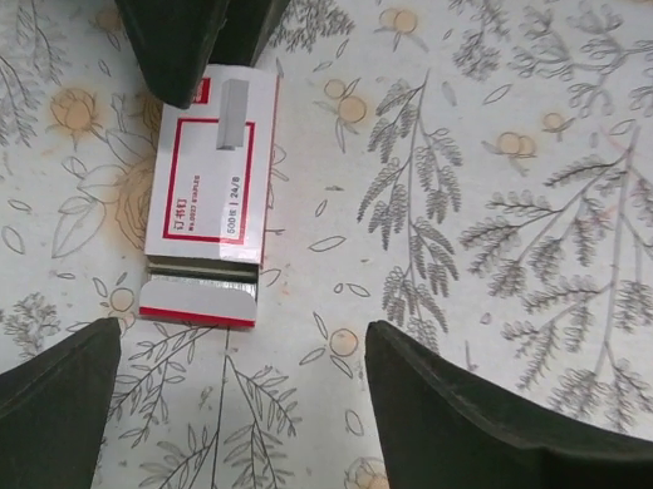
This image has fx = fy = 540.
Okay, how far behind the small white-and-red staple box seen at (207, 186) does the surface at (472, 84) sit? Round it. Roughly 5 centimetres farther from the camera.
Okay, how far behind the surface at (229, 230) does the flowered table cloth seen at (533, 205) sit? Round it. Roughly 3 centimetres farther from the camera.
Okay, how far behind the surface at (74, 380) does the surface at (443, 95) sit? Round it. Roughly 11 centimetres farther from the camera.
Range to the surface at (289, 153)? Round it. Roughly 20 centimetres from the viewpoint.
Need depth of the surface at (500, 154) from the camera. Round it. The camera is 21 centimetres from the surface at (500, 154).
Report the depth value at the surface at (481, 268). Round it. That's 19 centimetres.
